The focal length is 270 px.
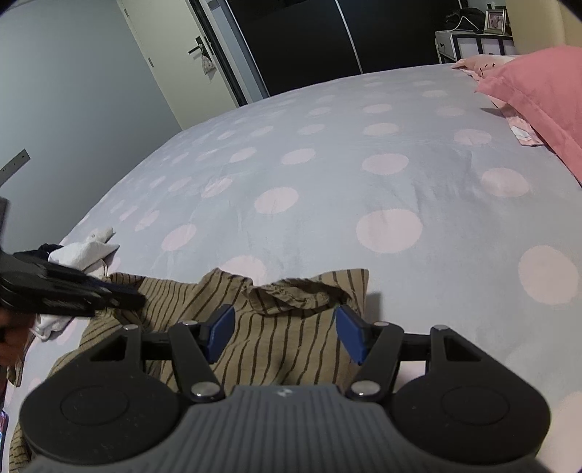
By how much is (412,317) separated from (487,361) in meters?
0.142

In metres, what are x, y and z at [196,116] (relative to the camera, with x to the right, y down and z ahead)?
(-0.838, -1.207, 2.226)

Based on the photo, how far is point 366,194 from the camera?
330mm

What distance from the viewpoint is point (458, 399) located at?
48 mm

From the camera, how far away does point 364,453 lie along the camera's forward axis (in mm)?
38

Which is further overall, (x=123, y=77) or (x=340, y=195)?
(x=123, y=77)

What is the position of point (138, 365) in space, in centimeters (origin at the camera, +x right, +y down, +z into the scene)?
(-4.2, 3.3, 6.3)

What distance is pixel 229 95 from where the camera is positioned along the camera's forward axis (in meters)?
1.959

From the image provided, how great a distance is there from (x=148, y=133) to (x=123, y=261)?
7.028 feet

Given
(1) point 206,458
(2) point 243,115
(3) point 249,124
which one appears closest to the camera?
(1) point 206,458

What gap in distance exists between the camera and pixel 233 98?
6.447 feet

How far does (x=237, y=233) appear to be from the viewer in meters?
0.369

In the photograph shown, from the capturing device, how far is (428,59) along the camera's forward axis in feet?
4.532

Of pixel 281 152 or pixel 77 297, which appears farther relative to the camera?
pixel 281 152

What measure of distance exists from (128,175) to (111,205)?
35.4 centimetres

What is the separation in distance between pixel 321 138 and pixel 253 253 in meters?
0.324

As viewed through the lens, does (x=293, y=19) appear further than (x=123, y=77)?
No

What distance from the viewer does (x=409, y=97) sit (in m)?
0.569

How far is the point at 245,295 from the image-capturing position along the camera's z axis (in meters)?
0.241

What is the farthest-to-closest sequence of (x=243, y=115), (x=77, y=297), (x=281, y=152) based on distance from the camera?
(x=243, y=115) > (x=281, y=152) > (x=77, y=297)

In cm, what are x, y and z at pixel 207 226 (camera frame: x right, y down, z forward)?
(-12.6, -3.2, 41.9)

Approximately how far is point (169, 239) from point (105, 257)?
0.704 ft

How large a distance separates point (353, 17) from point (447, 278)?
2038 mm
